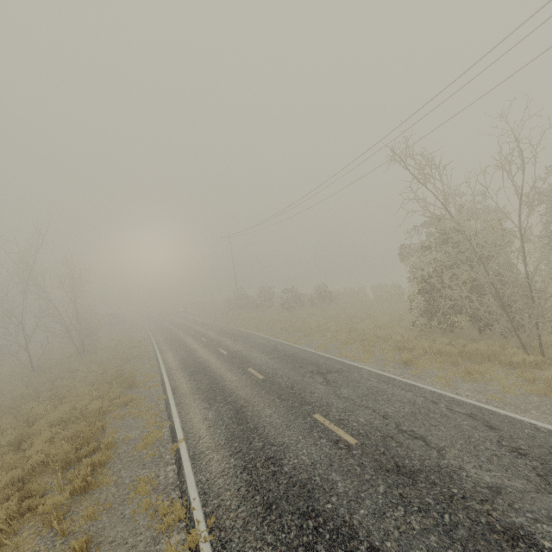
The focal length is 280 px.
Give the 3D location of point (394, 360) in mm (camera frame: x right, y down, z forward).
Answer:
(5056, 3585, 11766)

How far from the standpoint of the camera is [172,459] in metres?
7.67

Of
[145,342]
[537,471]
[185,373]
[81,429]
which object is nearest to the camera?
[537,471]

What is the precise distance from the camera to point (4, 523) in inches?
252

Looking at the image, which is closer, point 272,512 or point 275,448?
point 272,512

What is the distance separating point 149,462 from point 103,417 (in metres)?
5.20

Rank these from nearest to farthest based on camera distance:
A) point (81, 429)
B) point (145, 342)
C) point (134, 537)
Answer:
point (134, 537) → point (81, 429) → point (145, 342)

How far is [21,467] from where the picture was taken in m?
8.42

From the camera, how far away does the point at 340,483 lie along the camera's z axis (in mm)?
5441

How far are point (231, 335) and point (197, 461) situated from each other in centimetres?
1605

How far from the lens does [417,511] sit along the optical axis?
15.0ft

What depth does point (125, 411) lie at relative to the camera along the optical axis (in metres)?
11.7

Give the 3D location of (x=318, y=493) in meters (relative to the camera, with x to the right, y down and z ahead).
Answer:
(0.82, 4.18, 5.30)

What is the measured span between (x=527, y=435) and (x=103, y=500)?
9708mm

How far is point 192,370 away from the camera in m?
15.0

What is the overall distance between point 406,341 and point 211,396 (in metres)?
9.07

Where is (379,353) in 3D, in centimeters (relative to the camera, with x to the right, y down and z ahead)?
(486, 361, 1291)

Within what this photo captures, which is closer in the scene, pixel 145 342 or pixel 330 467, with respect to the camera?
pixel 330 467

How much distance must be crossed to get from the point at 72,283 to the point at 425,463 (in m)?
29.6

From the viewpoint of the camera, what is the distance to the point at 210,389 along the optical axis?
11.8 metres

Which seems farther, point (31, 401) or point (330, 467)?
point (31, 401)

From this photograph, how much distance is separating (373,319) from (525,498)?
1528cm
